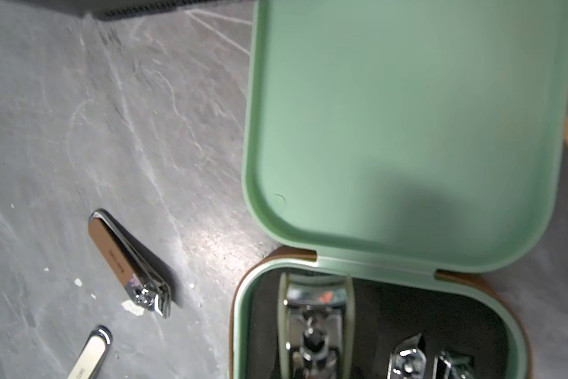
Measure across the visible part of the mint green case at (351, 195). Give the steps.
True size: about 11.7 cm
Endpoints: (242, 180), (547, 222)
Size in pixels = sqrt((547 - 242)^2 + (222 - 180)^2) = 308 px
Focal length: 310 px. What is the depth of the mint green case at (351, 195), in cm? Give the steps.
Depth = focal length * true size / size in pixels = 310 * 11.7 / 308 = 11.8 cm
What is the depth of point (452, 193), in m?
0.117
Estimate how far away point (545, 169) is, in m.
0.109
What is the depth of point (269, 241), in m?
0.137
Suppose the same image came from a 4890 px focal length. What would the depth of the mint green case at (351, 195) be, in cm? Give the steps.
Depth = focal length * true size / size in pixels = 4890 * 11.7 / 308 = 185.8 cm
